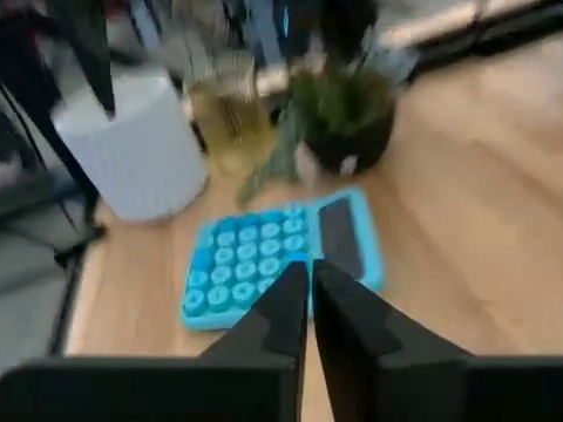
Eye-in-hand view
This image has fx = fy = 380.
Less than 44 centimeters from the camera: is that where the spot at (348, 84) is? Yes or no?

Yes

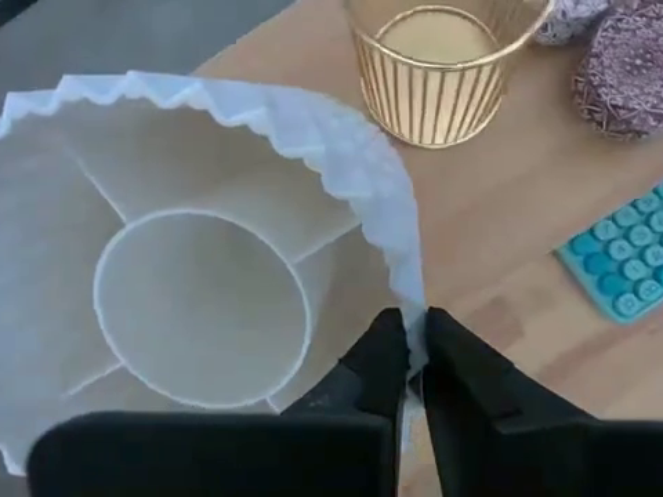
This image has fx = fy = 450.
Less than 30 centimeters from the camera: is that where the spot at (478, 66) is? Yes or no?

Yes

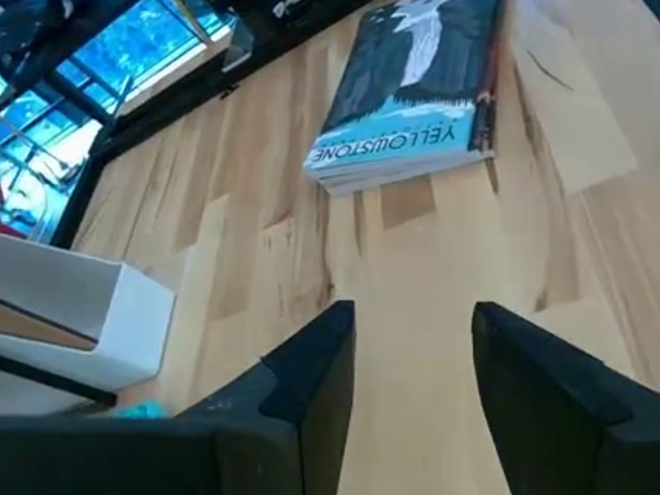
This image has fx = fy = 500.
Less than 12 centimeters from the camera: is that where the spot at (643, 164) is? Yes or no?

No

